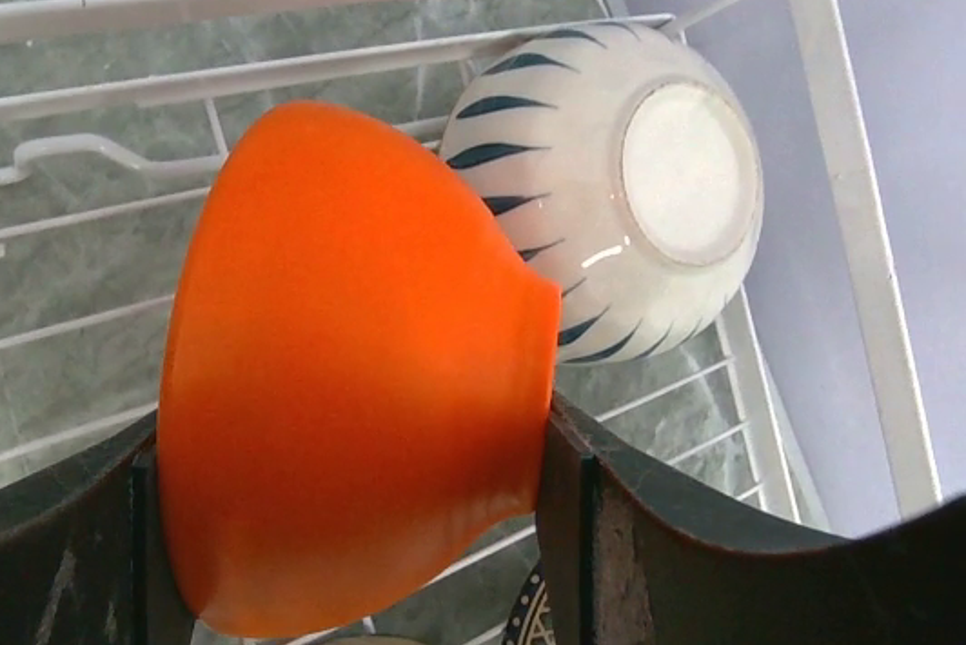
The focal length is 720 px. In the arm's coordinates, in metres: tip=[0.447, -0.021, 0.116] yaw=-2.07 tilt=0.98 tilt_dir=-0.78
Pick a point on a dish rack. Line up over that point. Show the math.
Dish rack: at (325, 62)
Spot straight below the gripper: (390, 397)
Gap right in the picture: about 0.000 m
Gap up in the picture: about 0.092 m
Picture right, in the arm's axes = (cos(yaw), sin(yaw)) = (cos(-2.07), sin(-2.07)) = (-0.479, -0.878)
Picture up, in the arm's axes = (-sin(yaw), cos(yaw)) = (0.878, -0.479)
Move = gap right * picture right + gap up * picture up = 0.000 * (-0.479, -0.878) + 0.092 * (0.878, -0.479) = (0.081, -0.044) m
New position = tip + move = (0.447, -0.021) + (0.081, -0.044) = (0.528, -0.065) m
Distance to move = sqrt(0.081^2 + (-0.044)^2) = 0.092 m
Lined up to begin with (within 0.02 m)? 0.092 >= 0.02, so no
